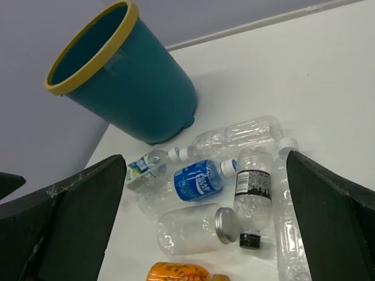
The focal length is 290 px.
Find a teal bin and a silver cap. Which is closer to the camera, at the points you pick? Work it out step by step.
Teal bin: at (120, 74), depth ≈ 53.5 cm
Silver cap: at (227, 225), depth ≈ 42.7 cm
Compare the depths: 42.7 < 53.5
Closer: silver cap
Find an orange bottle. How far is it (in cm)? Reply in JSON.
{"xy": [186, 280], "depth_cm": 40.3}
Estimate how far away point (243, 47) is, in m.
0.757
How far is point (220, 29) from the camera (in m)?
0.899
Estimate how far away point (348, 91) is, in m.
0.501
